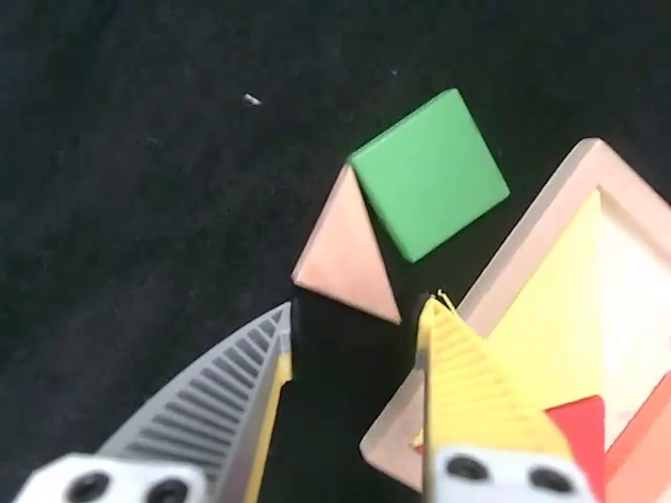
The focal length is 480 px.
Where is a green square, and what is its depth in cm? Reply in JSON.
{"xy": [430, 177], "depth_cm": 13.6}
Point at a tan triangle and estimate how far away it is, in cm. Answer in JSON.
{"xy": [341, 264], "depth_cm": 14.2}
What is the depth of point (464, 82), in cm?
14.2
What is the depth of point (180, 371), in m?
0.141
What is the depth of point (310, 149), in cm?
13.7
